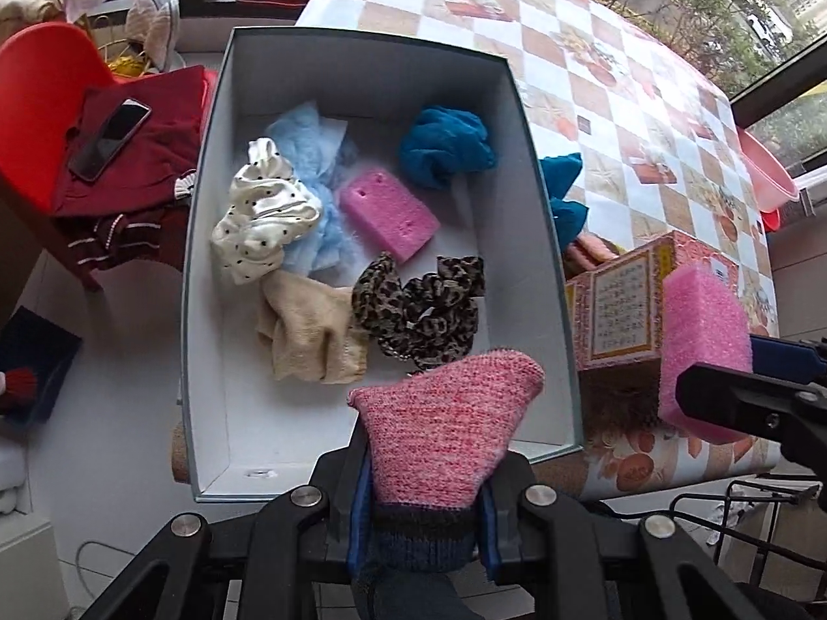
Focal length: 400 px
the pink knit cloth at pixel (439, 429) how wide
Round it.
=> 4 cm
